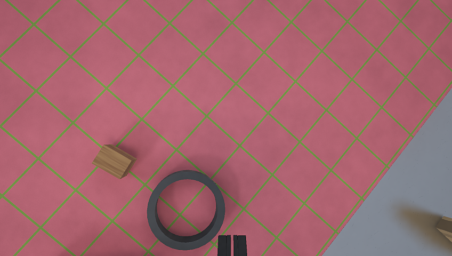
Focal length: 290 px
Of the block and the surface at (313, 31), the manipulator's fingertips sit nearer to the block.
Compared with the fingertips, the surface at (303, 170) sits off to the side by 0.100 metres right.
The lateral shift required before the jaws line up with the roll of tape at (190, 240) is 0.049 metres left.
The axial distance from the jaws to the roll of tape is 0.176 metres.
Measured along the approach axis, the fingertips are short of the surface at (303, 170) by 0.250 metres.
